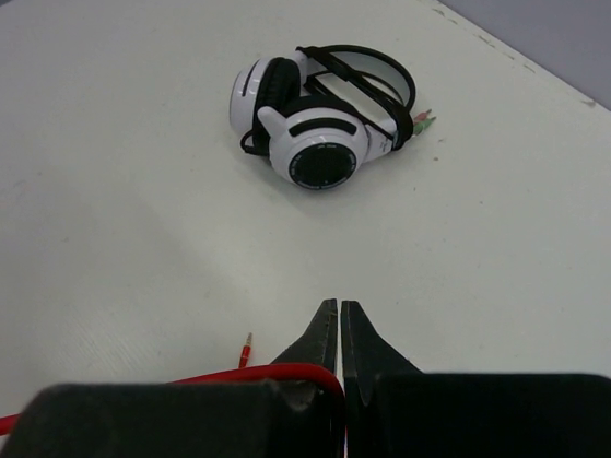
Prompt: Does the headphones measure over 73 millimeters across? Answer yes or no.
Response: Yes

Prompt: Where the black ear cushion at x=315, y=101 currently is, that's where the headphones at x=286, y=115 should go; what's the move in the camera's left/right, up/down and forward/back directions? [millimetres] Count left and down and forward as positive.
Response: (-25, -14, 2)

